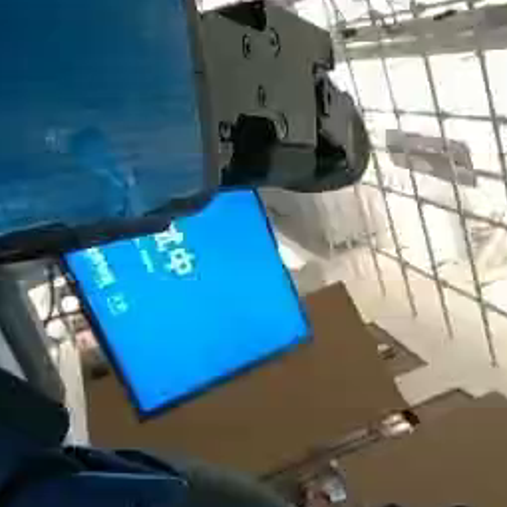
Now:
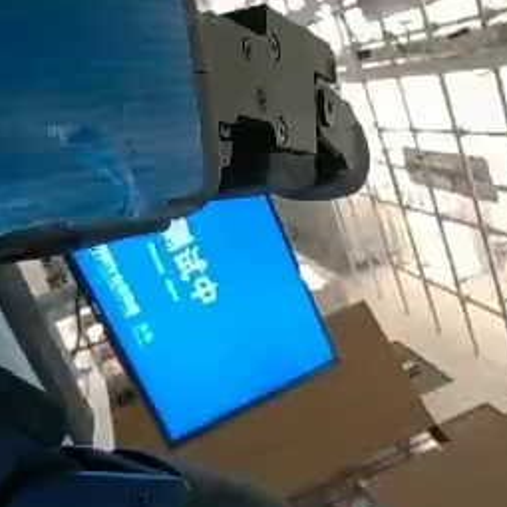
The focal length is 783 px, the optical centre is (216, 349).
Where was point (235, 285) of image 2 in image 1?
[214, 261]
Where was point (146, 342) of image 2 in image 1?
[120, 313]
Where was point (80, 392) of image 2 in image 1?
[52, 363]
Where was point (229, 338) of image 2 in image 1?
[205, 313]
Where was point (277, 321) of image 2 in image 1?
[253, 296]
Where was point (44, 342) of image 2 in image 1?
[16, 311]
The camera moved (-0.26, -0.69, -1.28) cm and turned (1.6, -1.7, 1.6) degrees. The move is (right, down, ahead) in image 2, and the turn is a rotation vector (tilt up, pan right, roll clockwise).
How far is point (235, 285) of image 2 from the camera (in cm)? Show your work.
Match in image 1: (214, 261)
Lens distortion: small
Corrected for the turn = (214, 261) rotated by (-1.6, 1.7, -1.6) degrees = (235, 283)
Disparity in y = 283 - 285 = -2 px, too small to triangulate
Depth by eye ≈ 132.2 cm
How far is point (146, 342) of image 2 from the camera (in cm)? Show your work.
Match in image 1: (120, 313)
Lens distortion: small
Corrected for the turn = (120, 313) rotated by (-1.6, 1.7, -1.6) degrees = (143, 337)
Disparity in y = 337 - 342 = -5 px, too small to triangulate
Depth by eye ≈ 131.2 cm
